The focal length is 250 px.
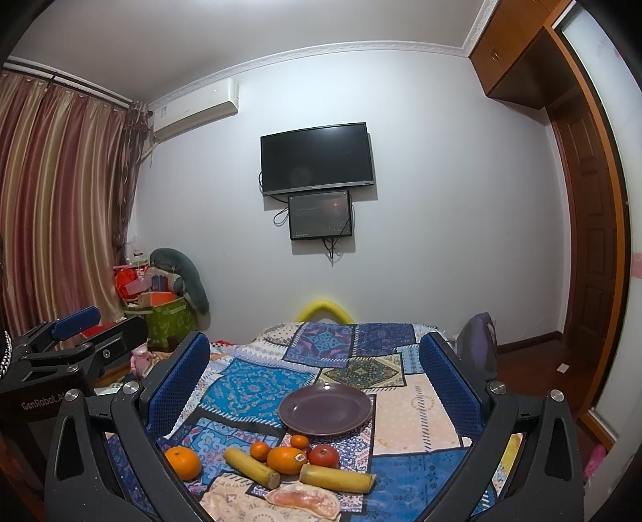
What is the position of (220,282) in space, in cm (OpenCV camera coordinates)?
(-69.0, 12.4, 176.2)

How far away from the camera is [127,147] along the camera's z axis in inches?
61.82

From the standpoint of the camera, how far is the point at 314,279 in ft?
5.394

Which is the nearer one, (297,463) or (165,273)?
(297,463)

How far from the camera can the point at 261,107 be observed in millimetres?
1584

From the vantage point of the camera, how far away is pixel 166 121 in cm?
161.0

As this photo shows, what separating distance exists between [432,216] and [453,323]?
2.445 feet

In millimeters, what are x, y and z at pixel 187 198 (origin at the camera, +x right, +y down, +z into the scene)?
(-1005, -538, 1760)

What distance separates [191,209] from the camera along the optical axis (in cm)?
176.0

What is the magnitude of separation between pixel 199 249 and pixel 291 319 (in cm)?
88.4

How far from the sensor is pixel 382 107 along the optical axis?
1.436 m

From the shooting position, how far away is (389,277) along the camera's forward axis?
61.21 inches

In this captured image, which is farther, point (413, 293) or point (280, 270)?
point (280, 270)

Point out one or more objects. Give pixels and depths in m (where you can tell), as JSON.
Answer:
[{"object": "red apple", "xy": [323, 456], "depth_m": 0.308}, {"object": "largest", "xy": [183, 462]}, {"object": "pomelo segment", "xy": [304, 498]}, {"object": "empty purple plate", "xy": [325, 409], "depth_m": 0.475}]

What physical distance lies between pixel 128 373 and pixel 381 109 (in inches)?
85.44

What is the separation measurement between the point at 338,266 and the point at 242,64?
1885 mm

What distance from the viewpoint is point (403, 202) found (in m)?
1.489

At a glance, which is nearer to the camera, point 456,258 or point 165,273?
point 456,258
